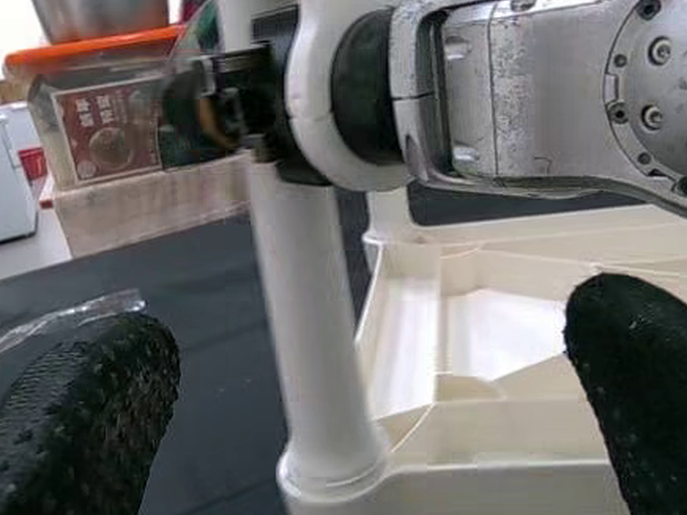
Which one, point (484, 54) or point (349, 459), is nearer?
point (484, 54)

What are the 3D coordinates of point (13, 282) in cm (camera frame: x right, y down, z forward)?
(-37.9, 2.9, 72.7)

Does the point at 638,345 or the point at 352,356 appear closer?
the point at 638,345

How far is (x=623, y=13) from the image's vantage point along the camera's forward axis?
5.23 inches

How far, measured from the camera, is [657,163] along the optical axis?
13.6 centimetres

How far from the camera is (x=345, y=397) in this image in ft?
0.870

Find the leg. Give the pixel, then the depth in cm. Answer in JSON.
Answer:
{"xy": [311, 307], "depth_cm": 25.3}

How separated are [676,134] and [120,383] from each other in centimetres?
11.5

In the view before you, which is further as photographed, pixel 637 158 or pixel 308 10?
pixel 308 10

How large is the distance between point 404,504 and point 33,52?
3.823ft

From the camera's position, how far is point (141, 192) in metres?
1.247

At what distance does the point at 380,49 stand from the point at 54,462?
143mm

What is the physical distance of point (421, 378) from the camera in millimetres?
389

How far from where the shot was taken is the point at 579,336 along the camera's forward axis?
9.6 cm

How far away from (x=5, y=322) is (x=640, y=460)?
64.8 centimetres

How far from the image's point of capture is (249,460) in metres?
0.352

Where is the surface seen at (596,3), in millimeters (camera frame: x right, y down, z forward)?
(53, -53, 137)

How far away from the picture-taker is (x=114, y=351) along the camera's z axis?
7.9 cm
